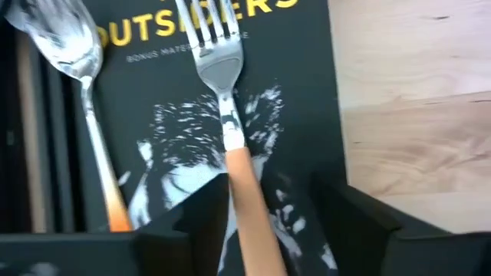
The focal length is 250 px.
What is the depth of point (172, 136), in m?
0.114
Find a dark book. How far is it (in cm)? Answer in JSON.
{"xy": [156, 102], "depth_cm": 11.5}
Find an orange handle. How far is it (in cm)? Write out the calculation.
Position in the image: (259, 248)
Edges: (237, 219), (267, 210)
Size in pixels = √((267 − 237)² + (219 − 210)²) = 31 px
Real size ≈ 1.3 cm
Depth = focal length × real size / size in pixels = 250 × 1.3 / 31 = 10.5 cm
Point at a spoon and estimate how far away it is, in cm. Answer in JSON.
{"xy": [60, 25], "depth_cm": 11.6}
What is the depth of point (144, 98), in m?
0.117
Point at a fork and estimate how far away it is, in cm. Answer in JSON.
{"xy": [217, 54], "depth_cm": 10.8}
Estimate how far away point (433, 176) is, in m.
0.106
